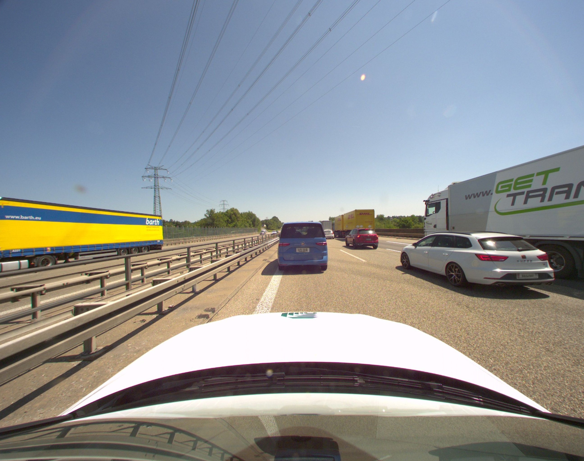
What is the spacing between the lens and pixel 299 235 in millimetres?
7905

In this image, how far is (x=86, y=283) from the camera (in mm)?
5156

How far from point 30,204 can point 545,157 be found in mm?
23729

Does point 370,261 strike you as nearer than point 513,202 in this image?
No

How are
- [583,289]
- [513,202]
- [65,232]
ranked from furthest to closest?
[65,232] → [513,202] → [583,289]

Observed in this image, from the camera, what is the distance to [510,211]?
25.5ft

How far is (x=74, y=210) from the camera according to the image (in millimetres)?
15090

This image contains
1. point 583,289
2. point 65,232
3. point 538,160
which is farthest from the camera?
point 65,232

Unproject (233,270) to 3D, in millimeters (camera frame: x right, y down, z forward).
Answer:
(-2299, 1489, 8083)

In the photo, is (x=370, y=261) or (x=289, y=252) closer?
(x=289, y=252)

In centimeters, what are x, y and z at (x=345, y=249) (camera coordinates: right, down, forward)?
(379, 152, 1665)

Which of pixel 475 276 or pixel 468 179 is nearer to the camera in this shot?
pixel 475 276

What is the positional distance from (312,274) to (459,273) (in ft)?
13.7

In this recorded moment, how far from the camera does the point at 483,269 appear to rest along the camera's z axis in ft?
16.3

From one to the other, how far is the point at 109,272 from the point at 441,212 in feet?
45.1

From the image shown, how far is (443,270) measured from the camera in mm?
6200

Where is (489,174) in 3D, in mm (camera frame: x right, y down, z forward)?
(7529, -2118, 8493)

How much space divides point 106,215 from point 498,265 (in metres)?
23.6

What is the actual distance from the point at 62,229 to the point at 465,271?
21.3m

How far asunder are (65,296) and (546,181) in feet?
46.7

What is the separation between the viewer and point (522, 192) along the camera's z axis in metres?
7.34

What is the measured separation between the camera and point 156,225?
934 inches

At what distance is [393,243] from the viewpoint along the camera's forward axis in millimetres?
21476
